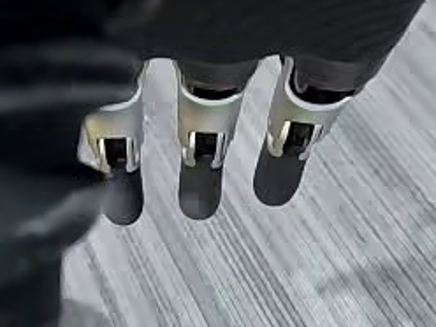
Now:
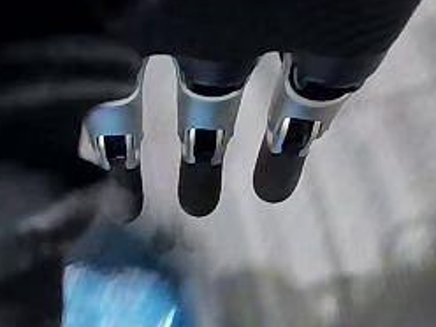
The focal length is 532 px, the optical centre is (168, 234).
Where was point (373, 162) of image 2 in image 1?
hidden
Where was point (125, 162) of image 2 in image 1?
on the gripper
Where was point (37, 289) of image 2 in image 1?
on the gripper
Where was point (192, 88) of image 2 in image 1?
on the gripper
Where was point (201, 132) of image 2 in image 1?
on the gripper
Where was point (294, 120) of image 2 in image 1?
on the gripper
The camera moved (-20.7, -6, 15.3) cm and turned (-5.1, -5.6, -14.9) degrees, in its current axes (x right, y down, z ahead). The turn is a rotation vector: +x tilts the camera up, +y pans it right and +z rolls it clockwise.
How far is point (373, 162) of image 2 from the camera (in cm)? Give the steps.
Same point in image 1: hidden, so can't triangulate
Depth by eye: about 58.9 cm
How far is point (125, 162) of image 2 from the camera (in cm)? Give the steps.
Same point in image 1: it moves with the camera, so can't triangulate
Depth by eye: about 14.9 cm
